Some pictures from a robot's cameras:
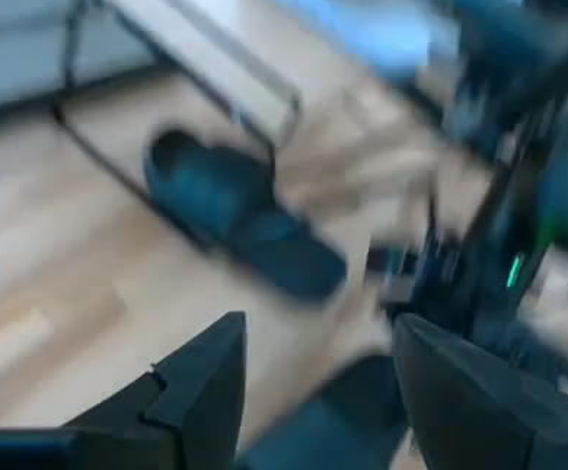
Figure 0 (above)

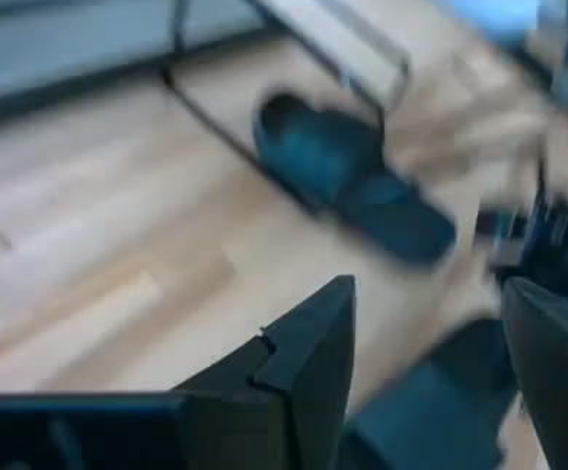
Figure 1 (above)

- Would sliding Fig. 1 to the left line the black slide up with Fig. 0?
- yes
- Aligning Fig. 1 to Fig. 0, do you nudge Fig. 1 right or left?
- left
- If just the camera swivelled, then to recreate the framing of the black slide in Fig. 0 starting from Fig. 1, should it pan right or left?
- right
